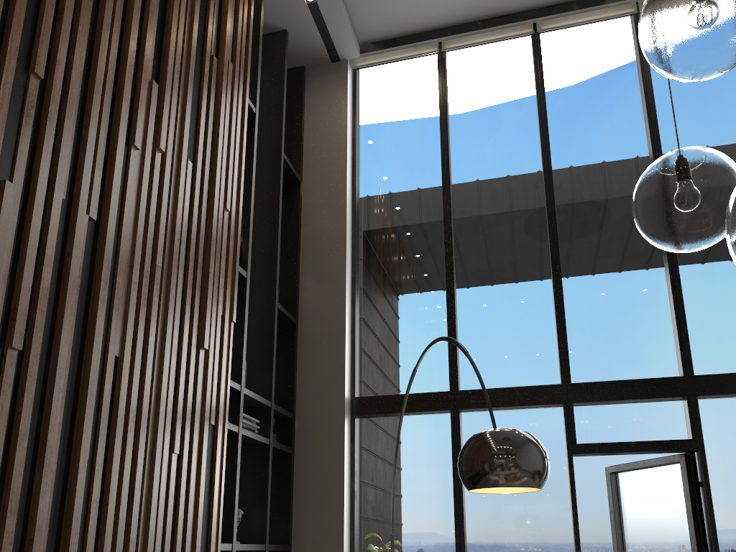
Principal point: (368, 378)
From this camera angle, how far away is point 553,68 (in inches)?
222

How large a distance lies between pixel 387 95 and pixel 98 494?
490cm

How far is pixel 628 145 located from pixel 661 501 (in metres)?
2.93

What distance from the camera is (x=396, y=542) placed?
4925 mm

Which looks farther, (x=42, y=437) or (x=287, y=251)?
(x=287, y=251)

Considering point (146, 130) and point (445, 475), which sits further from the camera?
point (445, 475)

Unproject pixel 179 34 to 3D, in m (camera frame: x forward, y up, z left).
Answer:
(3.37, 1.85, 1.01)

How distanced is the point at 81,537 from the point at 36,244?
3.66 feet

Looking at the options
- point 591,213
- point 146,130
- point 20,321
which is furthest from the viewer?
point 591,213

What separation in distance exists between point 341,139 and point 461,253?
60.3 inches

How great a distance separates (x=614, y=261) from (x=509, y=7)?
2529 mm

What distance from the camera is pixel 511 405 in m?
4.86

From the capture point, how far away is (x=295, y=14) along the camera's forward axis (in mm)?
5412

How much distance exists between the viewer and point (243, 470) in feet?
15.1

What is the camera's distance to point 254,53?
492 centimetres

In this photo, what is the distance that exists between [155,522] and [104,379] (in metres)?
0.72

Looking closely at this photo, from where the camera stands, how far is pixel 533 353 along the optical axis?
198 inches

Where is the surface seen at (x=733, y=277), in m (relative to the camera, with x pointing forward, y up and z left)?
(4.78, 0.77, -2.78)

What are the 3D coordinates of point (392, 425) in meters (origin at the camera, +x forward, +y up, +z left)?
(5.18, -0.39, -0.20)

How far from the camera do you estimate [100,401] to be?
2586 mm

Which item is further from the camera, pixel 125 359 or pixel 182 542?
pixel 182 542

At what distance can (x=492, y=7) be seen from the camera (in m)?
5.60

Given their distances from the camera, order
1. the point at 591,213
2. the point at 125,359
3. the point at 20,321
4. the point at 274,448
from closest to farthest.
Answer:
1. the point at 20,321
2. the point at 125,359
3. the point at 274,448
4. the point at 591,213
